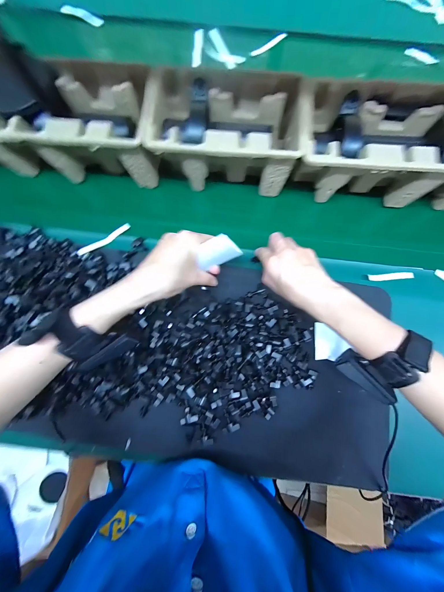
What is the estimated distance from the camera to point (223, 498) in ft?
0.778

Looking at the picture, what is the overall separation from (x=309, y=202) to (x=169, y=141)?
27.4 centimetres

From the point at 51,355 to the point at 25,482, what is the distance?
815 mm

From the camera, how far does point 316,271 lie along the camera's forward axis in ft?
0.919

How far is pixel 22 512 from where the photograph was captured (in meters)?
0.673

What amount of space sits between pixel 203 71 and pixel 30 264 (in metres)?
0.390

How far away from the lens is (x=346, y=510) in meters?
0.628

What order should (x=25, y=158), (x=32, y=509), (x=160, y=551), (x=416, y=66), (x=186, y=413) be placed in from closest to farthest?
(x=160, y=551), (x=186, y=413), (x=25, y=158), (x=416, y=66), (x=32, y=509)

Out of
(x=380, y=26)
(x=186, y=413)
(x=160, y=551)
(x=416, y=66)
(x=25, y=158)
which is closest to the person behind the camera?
(x=160, y=551)

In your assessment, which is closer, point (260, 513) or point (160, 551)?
point (160, 551)

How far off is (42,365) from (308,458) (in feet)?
1.180

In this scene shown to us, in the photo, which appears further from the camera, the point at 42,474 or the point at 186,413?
the point at 42,474

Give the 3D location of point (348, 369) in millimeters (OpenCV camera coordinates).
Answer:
(158, 93, 275)

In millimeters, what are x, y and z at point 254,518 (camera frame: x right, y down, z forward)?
(33, 220, 217)

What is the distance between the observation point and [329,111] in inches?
13.59

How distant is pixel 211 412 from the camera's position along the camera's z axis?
12.60 inches

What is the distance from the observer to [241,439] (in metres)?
0.327

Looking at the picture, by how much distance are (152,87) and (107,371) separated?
1.371 ft

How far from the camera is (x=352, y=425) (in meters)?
0.331

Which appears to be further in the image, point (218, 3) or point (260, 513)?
point (218, 3)

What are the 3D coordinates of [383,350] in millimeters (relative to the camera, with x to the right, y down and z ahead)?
(170, 58, 231)

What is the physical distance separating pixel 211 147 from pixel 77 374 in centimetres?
38.2

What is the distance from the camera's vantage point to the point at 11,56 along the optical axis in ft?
0.828
